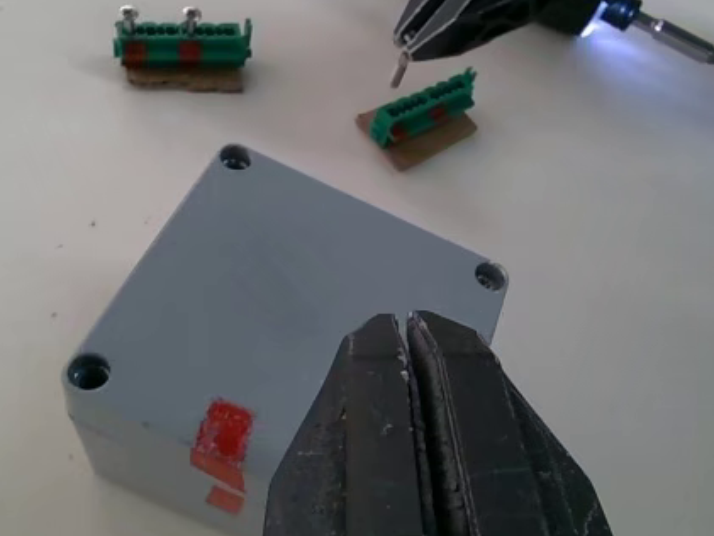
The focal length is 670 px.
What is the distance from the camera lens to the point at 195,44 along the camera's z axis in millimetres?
235

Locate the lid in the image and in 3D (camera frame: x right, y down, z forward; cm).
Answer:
(304, 275), at (-1.1, 0.2, 14.5)

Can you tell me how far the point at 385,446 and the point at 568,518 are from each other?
1.8 centimetres

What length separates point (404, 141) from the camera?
25.1 cm

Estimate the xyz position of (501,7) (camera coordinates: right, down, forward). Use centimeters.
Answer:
(4.3, -7.7, 19.9)

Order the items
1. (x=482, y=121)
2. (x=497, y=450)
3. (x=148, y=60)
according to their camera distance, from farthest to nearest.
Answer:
(x=482, y=121) → (x=148, y=60) → (x=497, y=450)

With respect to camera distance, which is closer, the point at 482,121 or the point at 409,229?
the point at 409,229

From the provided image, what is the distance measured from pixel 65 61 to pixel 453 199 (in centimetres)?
14.8

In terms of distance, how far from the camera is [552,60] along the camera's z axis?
0.31 m

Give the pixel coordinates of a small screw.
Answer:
(397, 67)

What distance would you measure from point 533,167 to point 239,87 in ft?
0.39

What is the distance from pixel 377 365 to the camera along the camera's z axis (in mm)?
76

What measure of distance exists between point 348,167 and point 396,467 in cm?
18.9

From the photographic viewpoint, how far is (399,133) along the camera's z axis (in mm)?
242

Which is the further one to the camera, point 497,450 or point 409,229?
point 409,229

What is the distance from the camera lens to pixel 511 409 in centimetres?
7.1

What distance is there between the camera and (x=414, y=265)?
0.506 ft

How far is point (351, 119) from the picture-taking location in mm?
256

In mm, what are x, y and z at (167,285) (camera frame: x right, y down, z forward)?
(-39, 4, 135)
